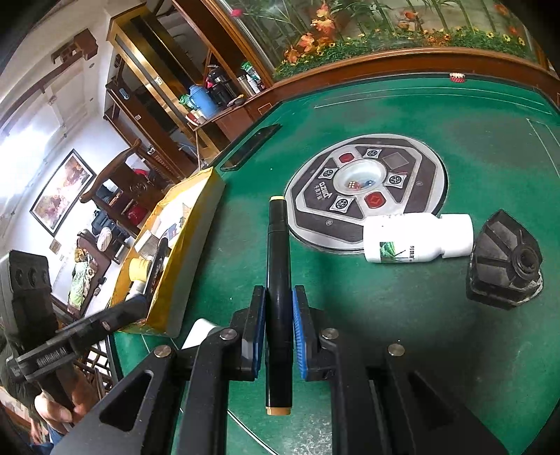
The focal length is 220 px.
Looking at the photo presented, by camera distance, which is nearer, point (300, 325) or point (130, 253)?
point (300, 325)

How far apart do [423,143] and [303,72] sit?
4.050ft

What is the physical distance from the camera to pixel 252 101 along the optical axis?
1.311m

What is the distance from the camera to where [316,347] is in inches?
2.82

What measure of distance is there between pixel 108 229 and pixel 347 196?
3964 millimetres

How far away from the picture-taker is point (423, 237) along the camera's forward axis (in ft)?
0.367

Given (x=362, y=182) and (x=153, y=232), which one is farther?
(x=153, y=232)

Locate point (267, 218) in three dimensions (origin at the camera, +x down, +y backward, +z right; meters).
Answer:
(-0.021, -0.259, -0.013)

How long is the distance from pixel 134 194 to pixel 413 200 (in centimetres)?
101.5

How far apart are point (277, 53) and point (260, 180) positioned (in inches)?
52.33

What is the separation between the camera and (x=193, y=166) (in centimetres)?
347.1

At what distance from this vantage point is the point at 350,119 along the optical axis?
0.323 metres

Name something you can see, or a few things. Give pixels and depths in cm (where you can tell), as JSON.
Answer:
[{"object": "black marker", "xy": [278, 266], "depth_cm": 12.9}, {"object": "green table", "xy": [473, 158]}, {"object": "dark phone-like slab", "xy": [252, 144], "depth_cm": 44.2}, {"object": "white bottle", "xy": [417, 238], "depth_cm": 11.4}]

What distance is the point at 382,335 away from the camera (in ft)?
0.388

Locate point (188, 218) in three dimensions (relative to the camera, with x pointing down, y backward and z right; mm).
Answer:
(-23, -268, -119)

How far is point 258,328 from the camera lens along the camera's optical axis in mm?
83

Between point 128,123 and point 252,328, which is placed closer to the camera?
point 252,328

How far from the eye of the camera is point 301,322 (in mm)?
85
